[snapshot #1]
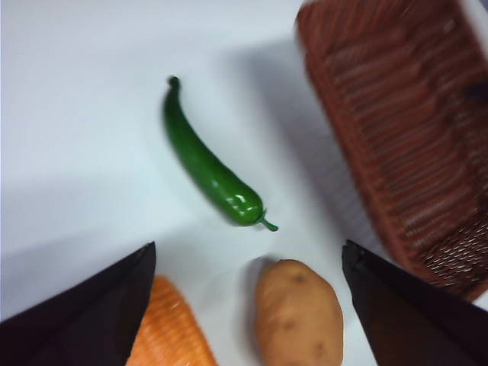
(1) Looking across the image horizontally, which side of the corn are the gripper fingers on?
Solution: Right
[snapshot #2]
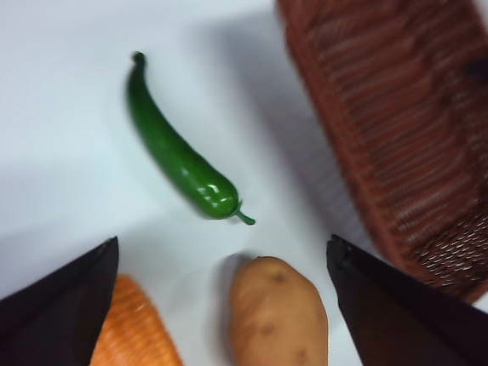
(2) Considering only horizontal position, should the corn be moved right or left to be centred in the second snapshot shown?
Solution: Right
